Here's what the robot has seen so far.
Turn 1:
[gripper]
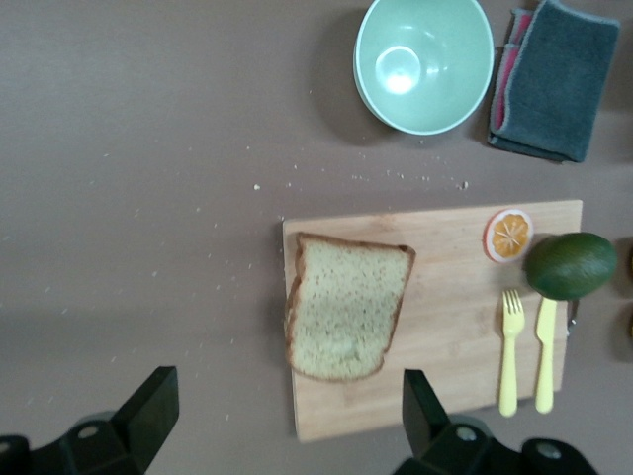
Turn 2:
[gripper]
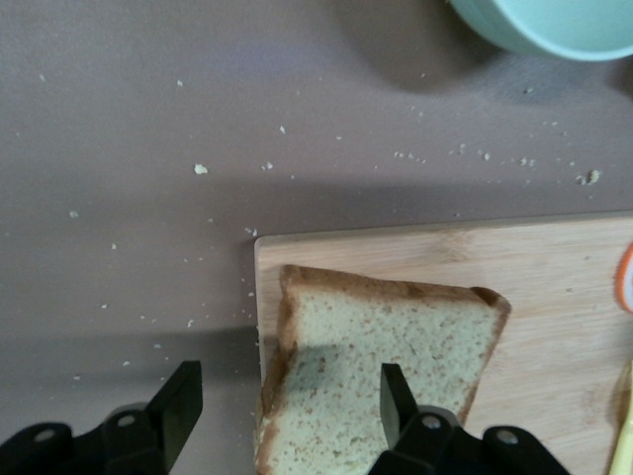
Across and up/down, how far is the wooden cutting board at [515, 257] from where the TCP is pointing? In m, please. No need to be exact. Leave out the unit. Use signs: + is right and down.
[0.12, -0.04]
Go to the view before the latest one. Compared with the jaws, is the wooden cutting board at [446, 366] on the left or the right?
right
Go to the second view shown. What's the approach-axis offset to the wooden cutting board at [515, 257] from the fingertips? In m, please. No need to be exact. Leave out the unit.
0.04
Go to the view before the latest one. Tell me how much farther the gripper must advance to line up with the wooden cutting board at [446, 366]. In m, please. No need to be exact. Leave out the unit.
0.25
